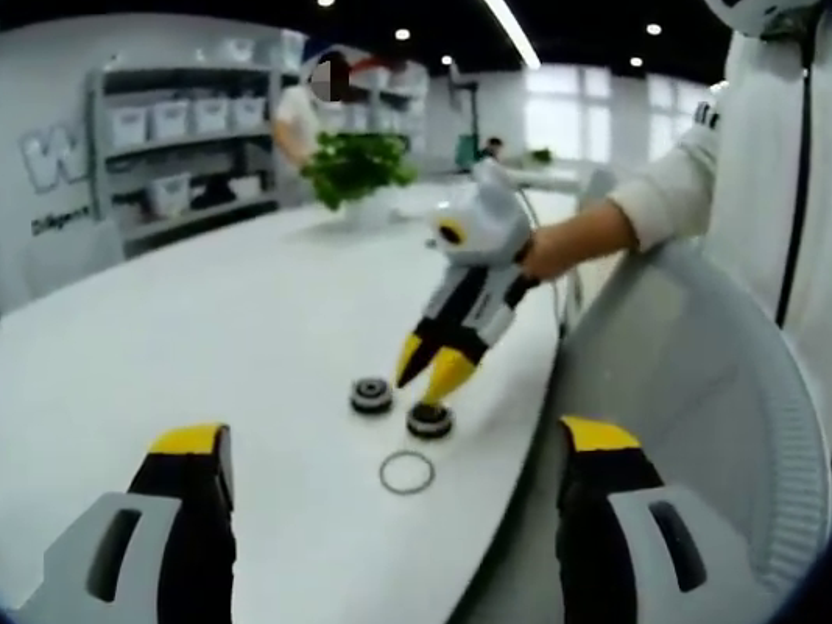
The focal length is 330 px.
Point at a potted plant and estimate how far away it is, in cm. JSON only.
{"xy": [351, 166], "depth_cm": 89.3}
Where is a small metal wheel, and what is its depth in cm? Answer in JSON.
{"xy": [371, 397], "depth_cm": 30.3}
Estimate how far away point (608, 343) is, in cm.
29.9
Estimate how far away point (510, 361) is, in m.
0.369
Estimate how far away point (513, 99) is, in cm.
438.4
